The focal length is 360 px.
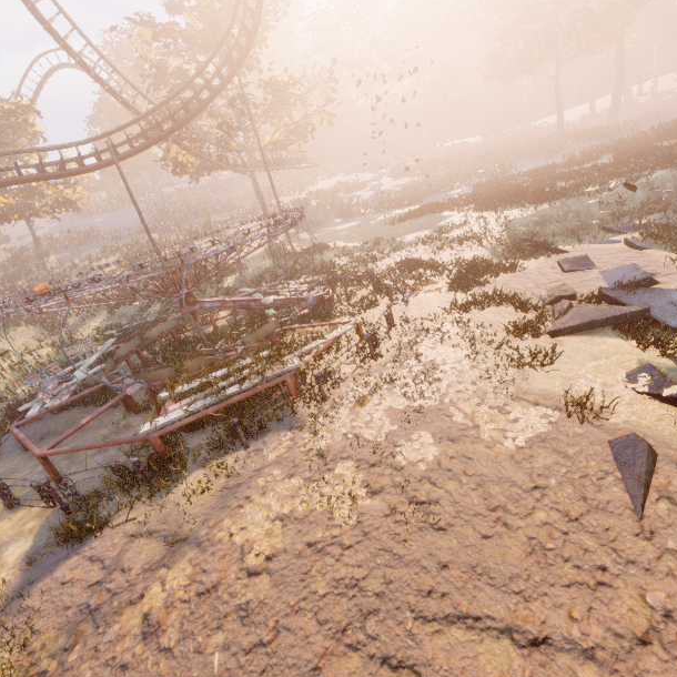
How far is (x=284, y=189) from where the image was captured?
5592cm

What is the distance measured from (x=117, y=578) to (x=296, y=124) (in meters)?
31.9

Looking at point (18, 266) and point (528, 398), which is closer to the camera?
point (528, 398)

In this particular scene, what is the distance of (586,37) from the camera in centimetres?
4425

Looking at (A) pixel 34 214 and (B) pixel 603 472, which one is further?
(A) pixel 34 214

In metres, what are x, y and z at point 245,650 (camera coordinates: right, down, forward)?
(-1.07, 3.60, 4.15)

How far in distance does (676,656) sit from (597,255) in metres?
12.6

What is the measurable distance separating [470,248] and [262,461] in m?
13.9

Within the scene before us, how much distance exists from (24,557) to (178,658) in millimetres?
4510

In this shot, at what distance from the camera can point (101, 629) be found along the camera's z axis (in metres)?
4.76

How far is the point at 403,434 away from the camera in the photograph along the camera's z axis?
21.5ft

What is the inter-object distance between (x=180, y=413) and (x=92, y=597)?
3.46 m

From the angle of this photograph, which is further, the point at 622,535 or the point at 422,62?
the point at 422,62

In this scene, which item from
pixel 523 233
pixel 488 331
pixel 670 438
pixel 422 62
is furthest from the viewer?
pixel 422 62

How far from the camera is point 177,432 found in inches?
330

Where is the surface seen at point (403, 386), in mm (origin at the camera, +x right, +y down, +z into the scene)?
(1445, 1069, 7943)

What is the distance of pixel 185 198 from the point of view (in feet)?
194

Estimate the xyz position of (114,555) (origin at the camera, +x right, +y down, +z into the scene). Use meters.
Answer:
(-3.63, 3.52, 5.78)

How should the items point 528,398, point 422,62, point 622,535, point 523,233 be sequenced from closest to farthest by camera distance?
1. point 622,535
2. point 528,398
3. point 523,233
4. point 422,62

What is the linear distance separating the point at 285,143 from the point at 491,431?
3358 centimetres

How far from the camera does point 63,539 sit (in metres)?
6.52

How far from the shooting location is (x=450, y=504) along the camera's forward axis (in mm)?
5126

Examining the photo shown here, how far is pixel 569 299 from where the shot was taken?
33.6ft
